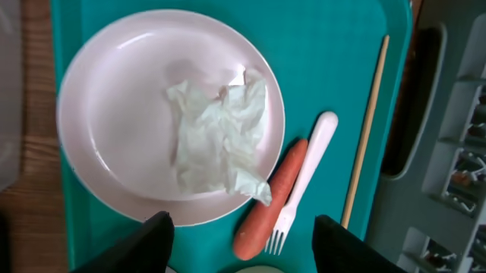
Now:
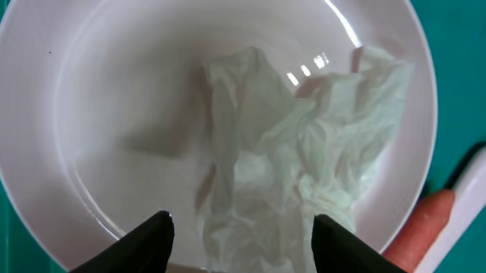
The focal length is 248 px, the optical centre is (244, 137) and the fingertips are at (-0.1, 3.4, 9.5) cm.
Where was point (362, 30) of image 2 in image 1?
[244, 62]
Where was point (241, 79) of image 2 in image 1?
[184, 94]
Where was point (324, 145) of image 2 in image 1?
[232, 121]
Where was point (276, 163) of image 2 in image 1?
[209, 133]
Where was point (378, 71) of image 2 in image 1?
[251, 82]
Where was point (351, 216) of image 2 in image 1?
[255, 157]
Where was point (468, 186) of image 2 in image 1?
[316, 137]
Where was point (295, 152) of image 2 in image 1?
[218, 126]
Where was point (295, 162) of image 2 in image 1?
[220, 132]
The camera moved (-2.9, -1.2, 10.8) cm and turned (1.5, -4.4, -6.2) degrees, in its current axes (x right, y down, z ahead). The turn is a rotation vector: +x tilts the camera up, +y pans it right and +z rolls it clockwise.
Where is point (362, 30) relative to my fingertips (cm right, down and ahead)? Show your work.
In image 1: (244, 62)
Lens distortion: small
Corrected for the turn = (244, 62) rotated by (-1.5, 4.4, 6.2) degrees = (271, 70)
Disparity in x = 271 − 362 = -91 px
Pixels from centre = 271 − 244 = 27 px
Depth = (focal length × move right − pixels from centre × move ahead) ÷ disparity = (248 × (-2.9) − 27 × 10.8) ÷ (-91) = (-719.2 − 291.6) ÷ (-91) = -1010.8 ÷ (-91) = 11.1 cm
Right of the camera = (x − centre x) × depth ÷ focal length = (362 − 244) × 11.1 ÷ 248 = 5.3 cm
Down from the camera = (y − centre y) × depth ÷ focal length = (30 − 137) × 11.1 ÷ 248 = -4.8 cm
From the fingertips = (right, down, depth) − fingertips = (5.3, -4.8, 11.1) − (-0.1, 3.4, 9.5) = (5.4, -8.2, 1.6) cm
Between the fingers? no
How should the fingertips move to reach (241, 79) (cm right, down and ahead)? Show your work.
In image 1: (184, 94)
Lens distortion: small
Corrected for the turn = (184, 94) rotated by (-1.5, 4.4, 6.2) degrees = (209, 96)
Disparity in x = 209 − 241 = -32 px
Pixels from centre = 209 − 244 = -35 px
Depth = (focal length × move right − pixels from centre × move ahead) ÷ disparity = (248 × (-2.9) − (-35) × 10.8) ÷ (-32) = (-719.2 − (-378)) ÷ (-32) = -341.2 ÷ (-32) = 10.7 cm
Right of the camera = (x − centre x) × depth ÷ focal length = (241 − 244) × 10.7 ÷ 248 = -0.1 cm
Down from the camera = (y − centre y) × depth ÷ focal length = (79 − 137) × 10.7 ÷ 248 = -2.5 cm
From the fingertips = (right, down, depth) − fingertips = (-0.1, -2.5, 10.7) − (-0.1, 3.4, 9.5) = (0.0, -5.9, 1.2) cm
Between the fingers? no
